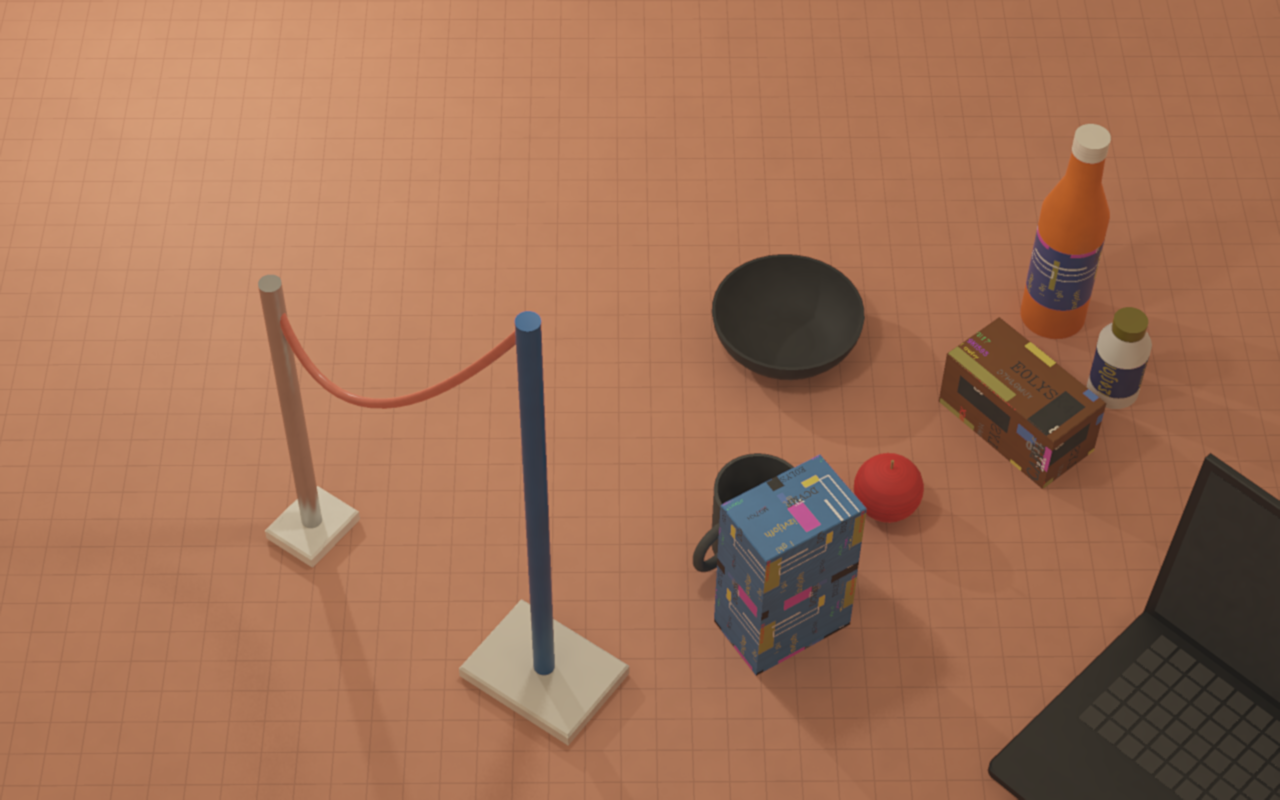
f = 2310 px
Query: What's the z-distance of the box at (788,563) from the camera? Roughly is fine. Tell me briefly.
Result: The estimated depth of the box at (788,563) from the camera is 1.8 m.
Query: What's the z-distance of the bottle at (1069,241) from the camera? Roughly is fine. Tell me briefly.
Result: The estimated depth of the bottle at (1069,241) from the camera is 2.0 m.
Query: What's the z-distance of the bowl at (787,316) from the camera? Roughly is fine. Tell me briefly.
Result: The estimated depth of the bowl at (787,316) from the camera is 2.1 m.
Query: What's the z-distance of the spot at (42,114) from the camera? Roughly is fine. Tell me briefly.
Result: The estimated depth of the spot at (42,114) from the camera is 2.3 m.
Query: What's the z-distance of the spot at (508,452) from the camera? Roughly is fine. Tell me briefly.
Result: The estimated depth of the spot at (508,452) from the camera is 2.0 m.
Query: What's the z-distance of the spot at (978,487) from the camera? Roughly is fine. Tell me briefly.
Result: The estimated depth of the spot at (978,487) from the camera is 2.0 m.
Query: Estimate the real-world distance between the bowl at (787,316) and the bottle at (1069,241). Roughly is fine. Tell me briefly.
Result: The Euclidean distance from the bowl at (787,316) to the bottle at (1069,241) measures 0.3 m.
